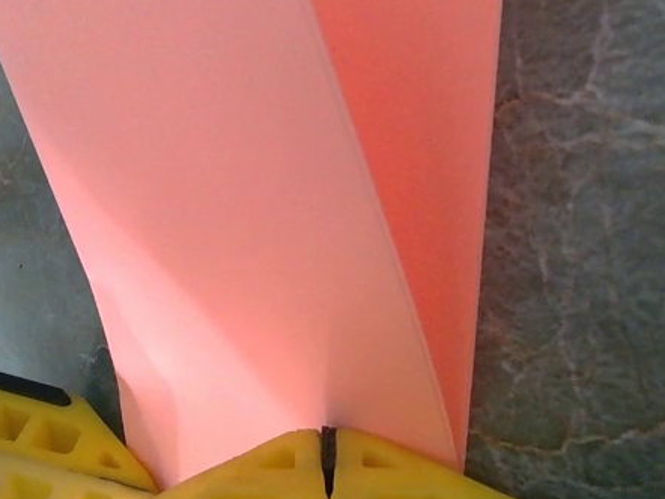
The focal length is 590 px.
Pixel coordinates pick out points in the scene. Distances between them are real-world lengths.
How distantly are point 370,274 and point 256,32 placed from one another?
3.9 centimetres

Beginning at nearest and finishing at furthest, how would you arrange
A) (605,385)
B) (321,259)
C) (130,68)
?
(605,385), (321,259), (130,68)

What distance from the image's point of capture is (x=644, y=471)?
6.3 cm

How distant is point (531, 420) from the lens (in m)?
0.071

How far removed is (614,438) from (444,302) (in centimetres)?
2.4

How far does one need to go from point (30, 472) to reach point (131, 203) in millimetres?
64

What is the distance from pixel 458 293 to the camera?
74mm

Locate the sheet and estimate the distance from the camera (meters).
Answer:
(226,155), 0.097 meters

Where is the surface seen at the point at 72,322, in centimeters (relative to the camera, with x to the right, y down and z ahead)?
(-7.4, 2.1, 16.9)

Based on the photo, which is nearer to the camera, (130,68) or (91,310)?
(130,68)

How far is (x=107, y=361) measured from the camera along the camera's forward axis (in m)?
0.156

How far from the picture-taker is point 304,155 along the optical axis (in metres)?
0.085

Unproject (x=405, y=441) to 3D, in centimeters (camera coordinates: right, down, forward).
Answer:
(1.0, 2.7, 8.3)

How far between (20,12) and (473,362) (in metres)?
0.136

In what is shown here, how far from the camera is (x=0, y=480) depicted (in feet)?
0.413

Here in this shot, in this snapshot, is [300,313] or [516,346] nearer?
[516,346]

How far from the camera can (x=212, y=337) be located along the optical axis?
4.41 inches

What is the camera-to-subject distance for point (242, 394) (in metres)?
0.109
